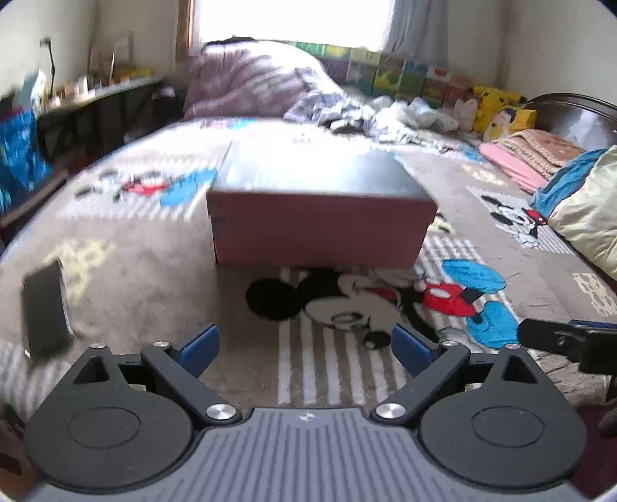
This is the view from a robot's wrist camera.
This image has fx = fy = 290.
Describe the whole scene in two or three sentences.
A gripper with blue-tipped fingers faces a bed covered with a grey cartoon-mouse sheet, and a reddish-brown box with a dark top sits in the middle. A flat black object lies on the left side of the bed, while bedding and clothes are piled toward the back. Behind the bed are a bright window with a curtain and a cluttered desk.
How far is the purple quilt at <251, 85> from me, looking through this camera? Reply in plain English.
About 109.6 cm.
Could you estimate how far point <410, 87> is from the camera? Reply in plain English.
Roughly 152.9 cm from the viewpoint.
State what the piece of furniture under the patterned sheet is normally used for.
Sleeping or resting.
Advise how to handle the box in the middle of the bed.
Grip opposite sides gently and keep it level.
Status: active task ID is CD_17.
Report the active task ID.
CD_17
